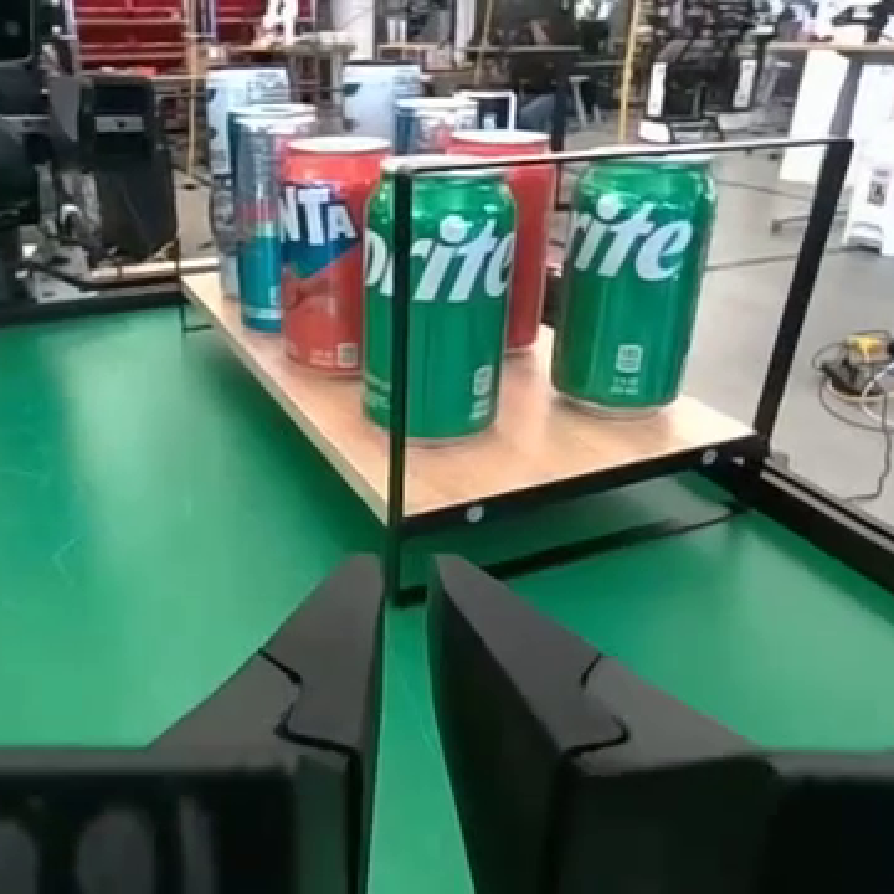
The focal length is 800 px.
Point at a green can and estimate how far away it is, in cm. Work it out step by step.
Location: (644, 197)
Edge pixels: (613, 413), (650, 159)
Span in pixels = sqrt((650 - 613)^2 + (413 - 159)^2) = 257 px
Actual span ≈ 11.8 cm
Depth = focal length * actual span / span in pixels = 800 * 11.8 / 257 = 36.7 cm
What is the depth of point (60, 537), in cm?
39.5
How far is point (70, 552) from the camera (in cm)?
38.4
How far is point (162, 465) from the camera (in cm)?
45.7
